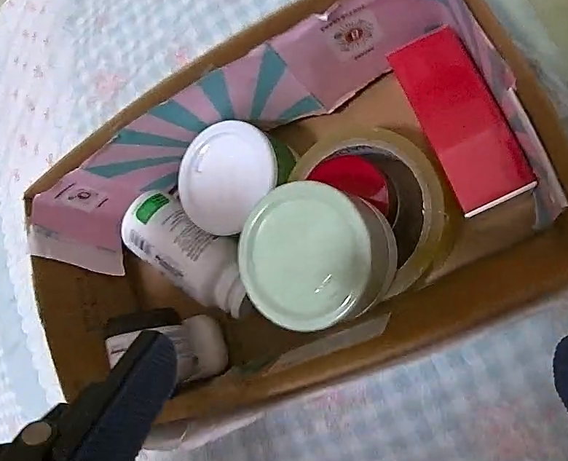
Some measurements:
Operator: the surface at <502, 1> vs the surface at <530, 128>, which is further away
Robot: The surface at <502, 1>.
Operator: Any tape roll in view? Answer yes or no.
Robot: Yes.
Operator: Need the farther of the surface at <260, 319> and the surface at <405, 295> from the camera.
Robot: The surface at <260, 319>.
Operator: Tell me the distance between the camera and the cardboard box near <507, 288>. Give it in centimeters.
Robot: Around 15.6 cm.
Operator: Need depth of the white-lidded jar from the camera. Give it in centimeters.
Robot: Around 26.0 cm.
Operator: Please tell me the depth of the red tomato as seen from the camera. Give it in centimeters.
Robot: This photo doesn't show any red tomato.
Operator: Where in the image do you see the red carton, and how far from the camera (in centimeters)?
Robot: <464, 124>, 21.1 cm
